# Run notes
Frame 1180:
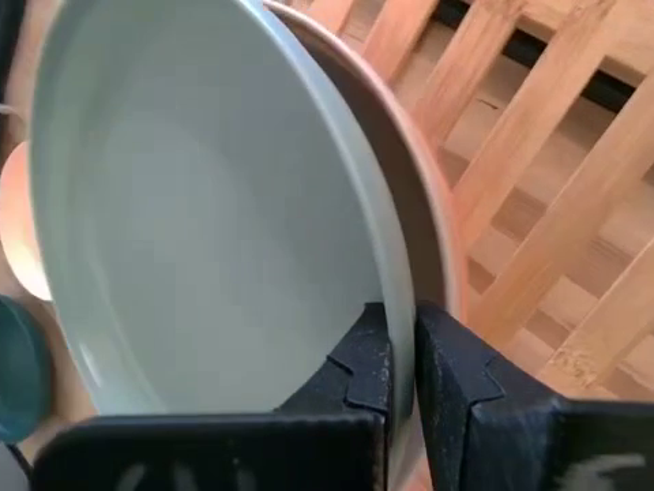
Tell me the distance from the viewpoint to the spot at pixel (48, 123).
Estimated at 186 mm.

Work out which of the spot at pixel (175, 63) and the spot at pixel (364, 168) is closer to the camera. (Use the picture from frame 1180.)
The spot at pixel (364, 168).

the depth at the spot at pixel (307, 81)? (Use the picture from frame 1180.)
Depth: 87 mm.

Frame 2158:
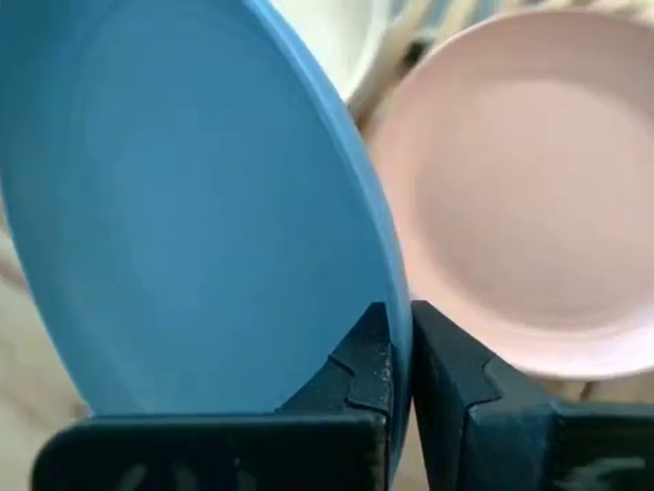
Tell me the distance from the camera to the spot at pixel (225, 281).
The spot at pixel (225, 281) sits about 150 mm away.

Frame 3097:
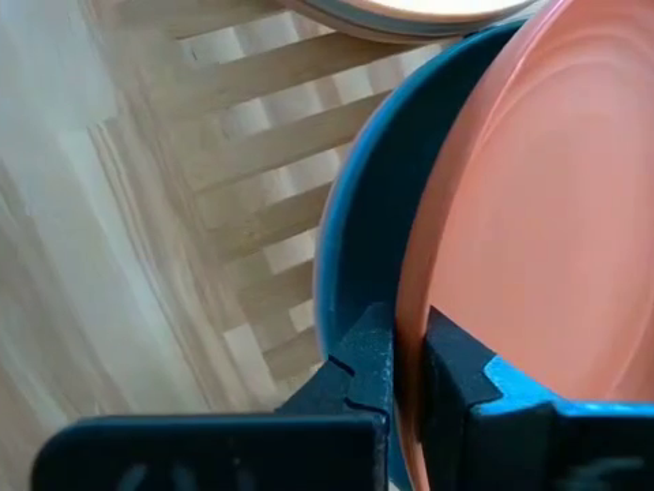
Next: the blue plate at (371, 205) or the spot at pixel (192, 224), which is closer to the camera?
The blue plate at (371, 205) is nearer the lens.

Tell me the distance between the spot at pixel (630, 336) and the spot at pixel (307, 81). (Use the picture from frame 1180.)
About 112 mm apart.

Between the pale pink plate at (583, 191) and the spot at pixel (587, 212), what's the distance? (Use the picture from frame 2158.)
Straight line: 12 mm.

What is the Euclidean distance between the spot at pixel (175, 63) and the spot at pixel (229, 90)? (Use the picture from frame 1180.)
Close to 27 mm.

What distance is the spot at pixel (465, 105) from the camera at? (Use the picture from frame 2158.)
241 mm.

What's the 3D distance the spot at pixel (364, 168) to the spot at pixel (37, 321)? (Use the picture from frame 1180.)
Around 642 mm.

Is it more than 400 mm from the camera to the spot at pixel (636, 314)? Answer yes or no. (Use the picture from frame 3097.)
No.

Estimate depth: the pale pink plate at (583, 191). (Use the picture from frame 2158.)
That's 234 mm.

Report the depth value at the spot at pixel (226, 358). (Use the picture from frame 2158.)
Its depth is about 159 mm.

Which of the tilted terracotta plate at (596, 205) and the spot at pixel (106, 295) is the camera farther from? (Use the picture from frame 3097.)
I'd go with the spot at pixel (106, 295).

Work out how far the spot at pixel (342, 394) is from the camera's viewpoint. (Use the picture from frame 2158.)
63 mm.

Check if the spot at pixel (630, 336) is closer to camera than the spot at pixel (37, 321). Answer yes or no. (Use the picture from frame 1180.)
Yes.

